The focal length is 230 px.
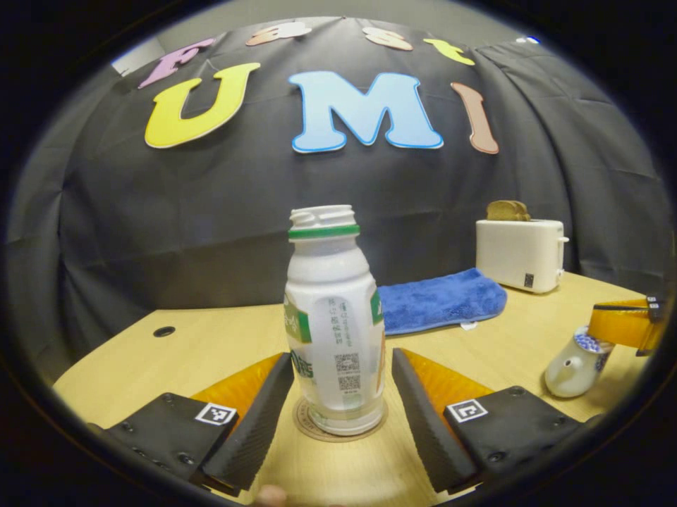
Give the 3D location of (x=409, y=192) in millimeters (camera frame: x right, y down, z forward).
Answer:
(162, -159, 482)

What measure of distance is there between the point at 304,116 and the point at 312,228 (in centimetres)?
48.3

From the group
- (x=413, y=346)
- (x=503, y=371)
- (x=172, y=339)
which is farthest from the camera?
(x=172, y=339)

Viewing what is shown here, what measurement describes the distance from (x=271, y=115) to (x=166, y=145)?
11.69 inches

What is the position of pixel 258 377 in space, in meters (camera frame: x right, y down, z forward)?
(-0.047, 0.082, 0.107)

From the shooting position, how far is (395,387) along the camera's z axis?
0.204 m

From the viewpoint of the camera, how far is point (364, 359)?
0.112 m

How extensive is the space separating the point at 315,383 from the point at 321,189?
427 millimetres

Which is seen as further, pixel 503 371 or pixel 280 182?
pixel 280 182

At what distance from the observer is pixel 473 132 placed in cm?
48.2

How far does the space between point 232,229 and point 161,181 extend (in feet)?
0.872

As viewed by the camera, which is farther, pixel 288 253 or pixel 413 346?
pixel 288 253

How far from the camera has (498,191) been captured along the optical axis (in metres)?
0.509

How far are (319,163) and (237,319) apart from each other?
1.395 feet

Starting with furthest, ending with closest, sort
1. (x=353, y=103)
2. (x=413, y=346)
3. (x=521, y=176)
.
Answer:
(x=521, y=176) > (x=353, y=103) > (x=413, y=346)

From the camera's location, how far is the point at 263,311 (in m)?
0.471

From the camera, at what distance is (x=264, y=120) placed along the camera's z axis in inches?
16.73

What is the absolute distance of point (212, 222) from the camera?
0.448m

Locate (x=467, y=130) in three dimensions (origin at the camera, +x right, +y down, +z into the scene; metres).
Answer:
(0.372, -0.405, 0.478)

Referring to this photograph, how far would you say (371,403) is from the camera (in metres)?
0.127

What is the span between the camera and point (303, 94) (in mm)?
423

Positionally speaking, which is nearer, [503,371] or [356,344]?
[356,344]

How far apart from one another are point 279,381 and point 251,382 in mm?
18
